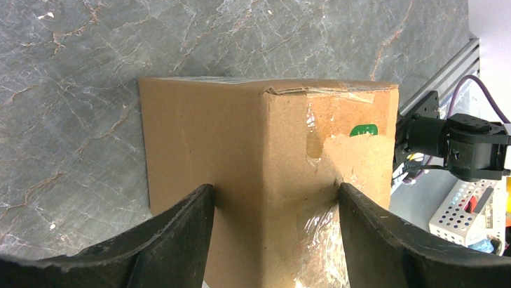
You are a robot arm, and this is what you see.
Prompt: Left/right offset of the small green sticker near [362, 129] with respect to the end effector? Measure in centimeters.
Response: Just about 4.2cm to the right.

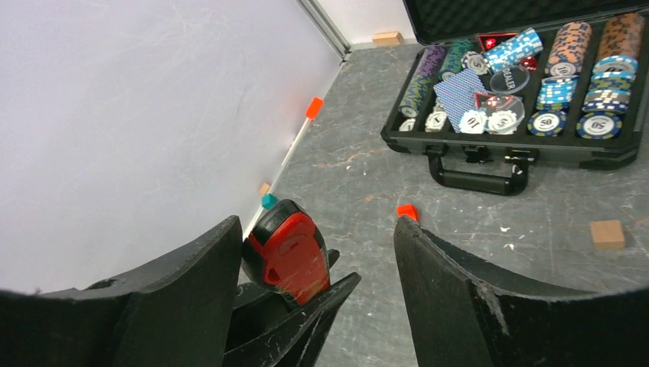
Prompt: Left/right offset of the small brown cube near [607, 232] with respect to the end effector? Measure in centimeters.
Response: Just about 30.8cm to the right.

